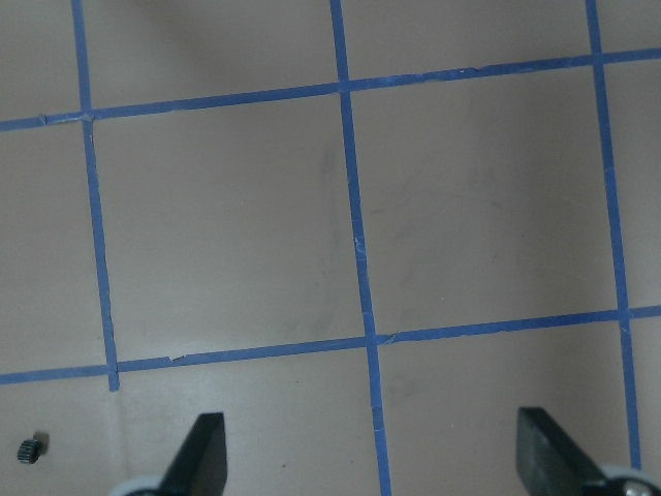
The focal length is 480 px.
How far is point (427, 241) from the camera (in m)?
0.45
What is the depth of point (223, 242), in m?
0.45
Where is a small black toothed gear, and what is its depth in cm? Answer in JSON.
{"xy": [31, 446], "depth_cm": 44.9}
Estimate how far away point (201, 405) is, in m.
0.45
